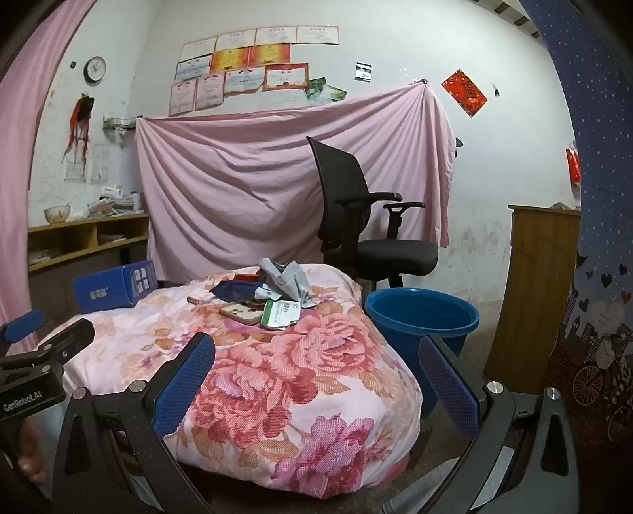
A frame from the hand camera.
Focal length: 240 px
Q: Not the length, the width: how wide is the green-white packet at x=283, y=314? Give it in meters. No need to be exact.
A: 0.05 meters
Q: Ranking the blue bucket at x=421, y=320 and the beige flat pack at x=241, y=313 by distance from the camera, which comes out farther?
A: The blue bucket
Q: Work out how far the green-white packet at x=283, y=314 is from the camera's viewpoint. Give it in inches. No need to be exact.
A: 13 inches
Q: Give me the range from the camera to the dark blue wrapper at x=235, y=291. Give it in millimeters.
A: 392 millimeters
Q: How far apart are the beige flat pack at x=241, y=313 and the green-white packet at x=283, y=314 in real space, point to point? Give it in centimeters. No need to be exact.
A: 7 centimeters
